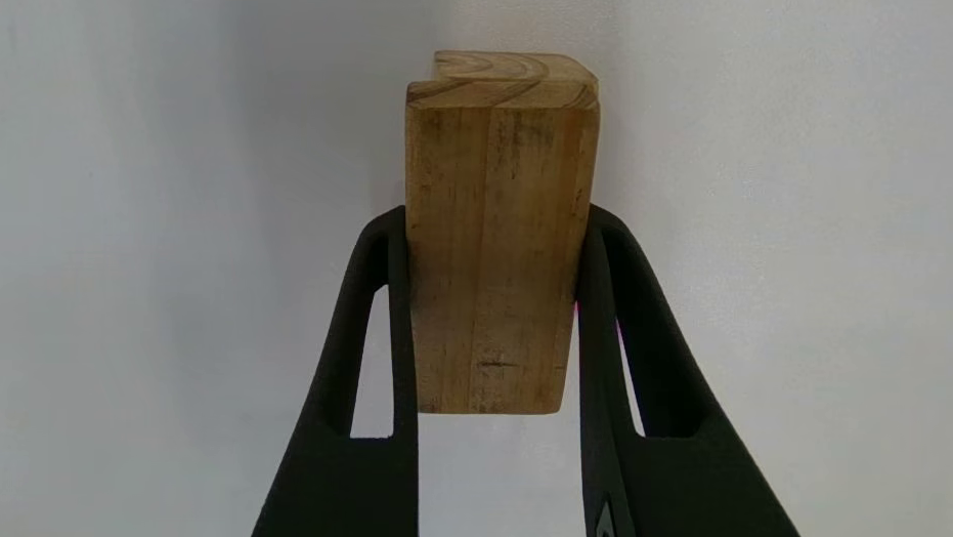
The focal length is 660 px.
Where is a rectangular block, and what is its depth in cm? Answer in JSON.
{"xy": [501, 131], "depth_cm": 12.5}
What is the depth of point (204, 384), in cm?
20.4
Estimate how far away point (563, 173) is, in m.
0.129
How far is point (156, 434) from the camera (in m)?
0.211
